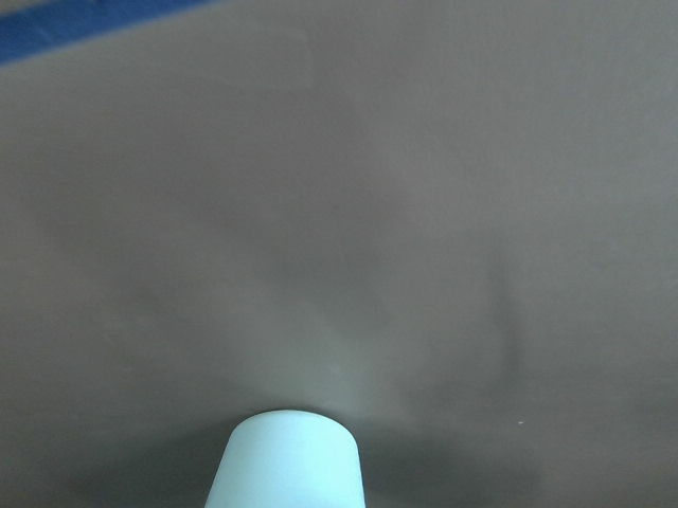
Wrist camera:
Give me the range from the camera to pixel (278, 275). (Unit: centimeters) Format: JSON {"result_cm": 16}
Work out how far pixel (500, 49) is from pixel (531, 309). (Unit: centimeters) Format: JSON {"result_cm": 9}
Tell me if pixel (408, 26) is nearer to the camera than 7 cm. Format: JSON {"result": false}
Between pixel (390, 434) and pixel (500, 49), which is further from where the shot was taken? Format: JSON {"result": "pixel (390, 434)"}
Depth of pixel (578, 340) from the viewer, in centimeters? Format: JSON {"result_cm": 17}
Depth estimate for pixel (487, 36), please. (Unit: centimeters) Format: JSON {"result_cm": 11}
the depth at pixel (531, 309), in centimeters? Format: JSON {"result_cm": 16}
If you stretched a string from pixel (408, 26) straight to pixel (487, 36), how long would it be, in centimeters? Format: JSON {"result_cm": 2}
